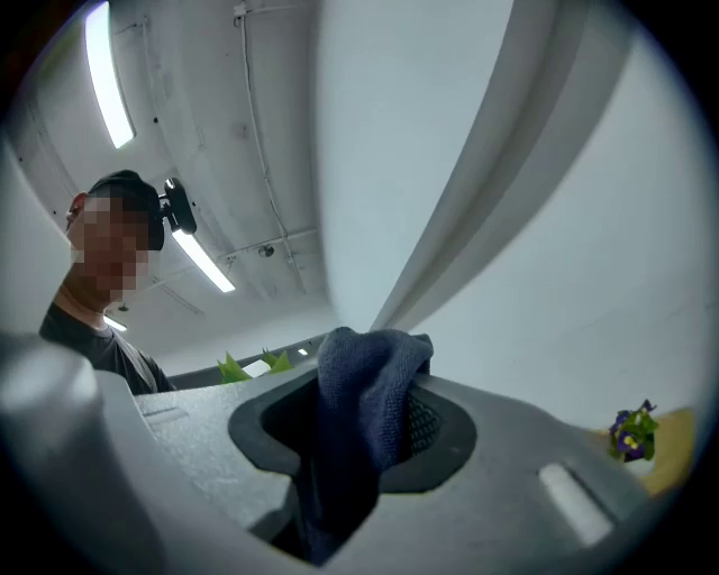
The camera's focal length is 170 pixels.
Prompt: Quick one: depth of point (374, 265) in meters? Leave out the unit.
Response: 0.801

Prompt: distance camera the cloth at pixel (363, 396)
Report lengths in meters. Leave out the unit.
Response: 0.086

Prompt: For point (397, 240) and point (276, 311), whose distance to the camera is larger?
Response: point (276, 311)

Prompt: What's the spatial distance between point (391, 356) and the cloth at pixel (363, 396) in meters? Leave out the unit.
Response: 0.029

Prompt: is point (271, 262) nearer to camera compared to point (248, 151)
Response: Nope.

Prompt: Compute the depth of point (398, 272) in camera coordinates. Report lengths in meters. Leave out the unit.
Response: 0.618

